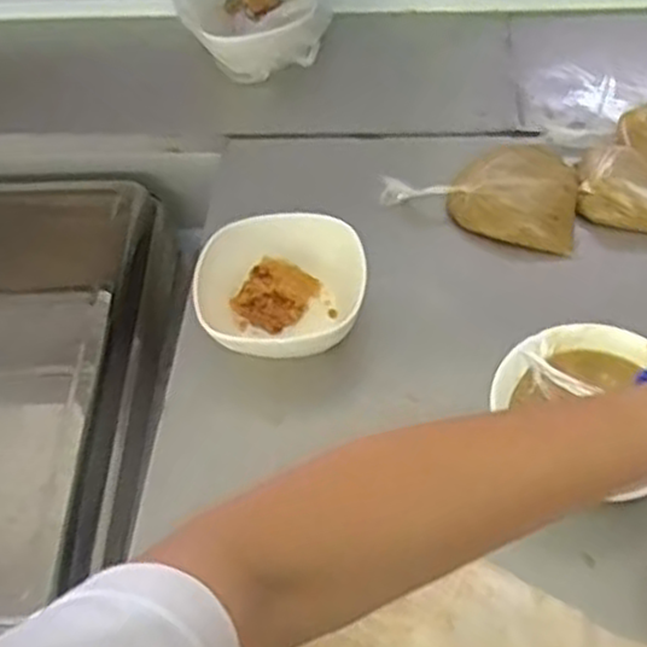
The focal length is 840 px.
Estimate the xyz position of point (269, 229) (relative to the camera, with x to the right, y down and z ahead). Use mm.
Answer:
(-44, -77, 703)

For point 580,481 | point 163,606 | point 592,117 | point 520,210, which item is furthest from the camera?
point 592,117

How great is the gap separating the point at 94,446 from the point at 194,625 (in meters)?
0.642

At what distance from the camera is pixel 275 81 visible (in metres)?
0.899

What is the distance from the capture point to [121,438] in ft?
3.064

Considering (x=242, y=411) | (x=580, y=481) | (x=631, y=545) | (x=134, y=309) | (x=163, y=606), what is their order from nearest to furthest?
(x=163, y=606) → (x=580, y=481) → (x=631, y=545) → (x=242, y=411) → (x=134, y=309)

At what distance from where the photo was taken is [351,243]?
2.271ft

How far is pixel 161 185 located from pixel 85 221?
121 mm

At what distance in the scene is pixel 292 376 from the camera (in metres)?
0.666

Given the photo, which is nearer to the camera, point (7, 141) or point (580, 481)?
point (580, 481)

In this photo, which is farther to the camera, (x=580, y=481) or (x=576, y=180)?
(x=576, y=180)

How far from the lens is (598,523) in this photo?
56.9cm

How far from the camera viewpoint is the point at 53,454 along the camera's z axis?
84.2 centimetres

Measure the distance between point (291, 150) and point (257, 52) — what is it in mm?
119

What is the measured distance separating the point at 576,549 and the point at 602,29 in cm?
60.4

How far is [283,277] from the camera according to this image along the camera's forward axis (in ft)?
2.327

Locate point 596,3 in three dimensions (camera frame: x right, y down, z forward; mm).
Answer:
(312, -366, 953)

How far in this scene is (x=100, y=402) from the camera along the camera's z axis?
3.038 ft

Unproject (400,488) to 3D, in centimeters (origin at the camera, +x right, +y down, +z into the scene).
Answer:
(3.0, 6.5, 33.1)

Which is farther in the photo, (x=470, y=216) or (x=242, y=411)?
(x=470, y=216)

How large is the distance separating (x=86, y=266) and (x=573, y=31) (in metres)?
0.677

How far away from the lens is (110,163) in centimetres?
113.4

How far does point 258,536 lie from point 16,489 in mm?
574
